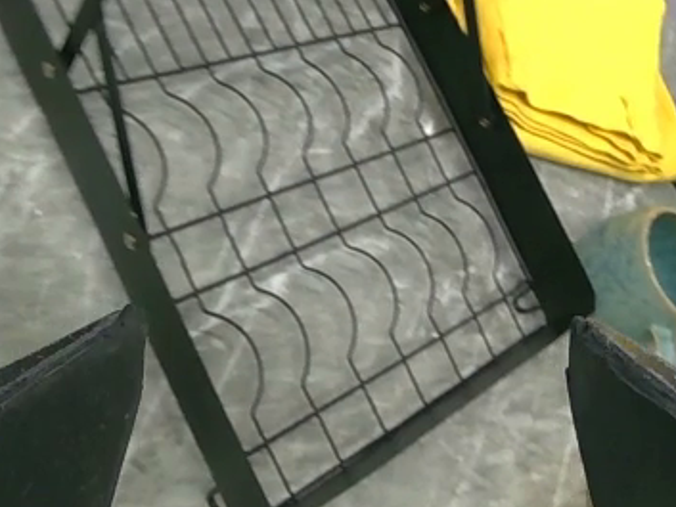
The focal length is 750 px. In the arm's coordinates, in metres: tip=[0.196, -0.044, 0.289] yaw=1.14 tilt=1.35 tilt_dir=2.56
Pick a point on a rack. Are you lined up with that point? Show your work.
Rack: pixel (334, 236)
Where the gripper would land if lowered straight down: (51, 471)
Gap right in the image ~ 0.148 m
Gap up in the image ~ 0.164 m
Image right, in the arm's axes = (cos(yaw), sin(yaw)) = (cos(1.14), sin(1.14)) = (0.418, 0.909)
Image up, in the arm's axes = (-sin(yaw), cos(yaw)) = (-0.909, 0.418)
Move = gap right * image right + gap up * image up = 0.148 * (0.418, 0.909) + 0.164 * (-0.909, 0.418) = (-0.087, 0.203) m
Goal = tip + move = (0.196, -0.044) + (-0.087, 0.203) = (0.109, 0.159) m
Length of the move = sqrt((-0.087)**2 + 0.203**2) = 0.221 m
Lined up (within 0.02 m)? 0.221 >= 0.02, so no
